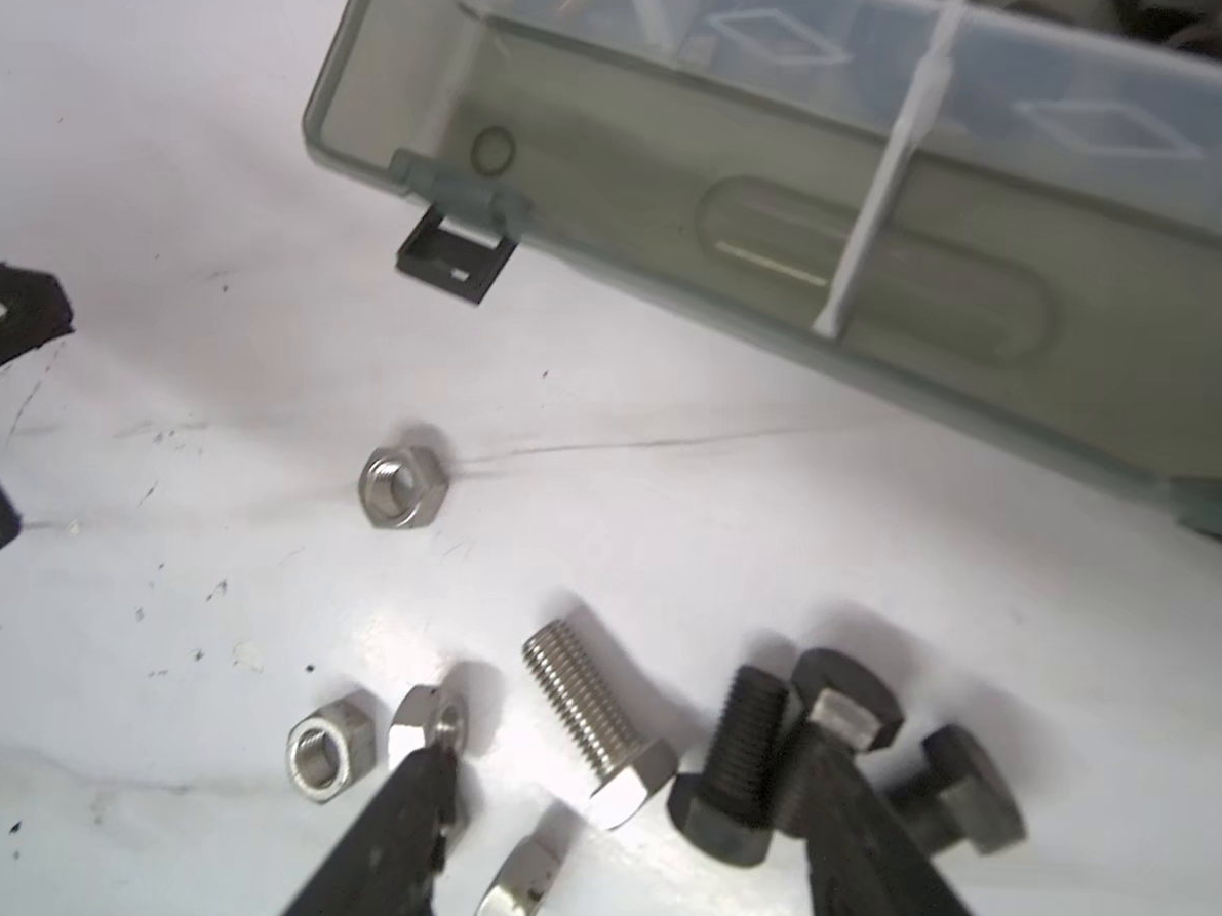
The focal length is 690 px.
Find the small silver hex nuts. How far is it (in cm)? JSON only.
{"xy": [401, 484], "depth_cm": 22.0}
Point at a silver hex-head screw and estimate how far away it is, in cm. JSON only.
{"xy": [604, 738], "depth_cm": 18.0}
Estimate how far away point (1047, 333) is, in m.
0.173
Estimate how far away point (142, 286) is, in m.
0.264
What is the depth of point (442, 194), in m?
0.176
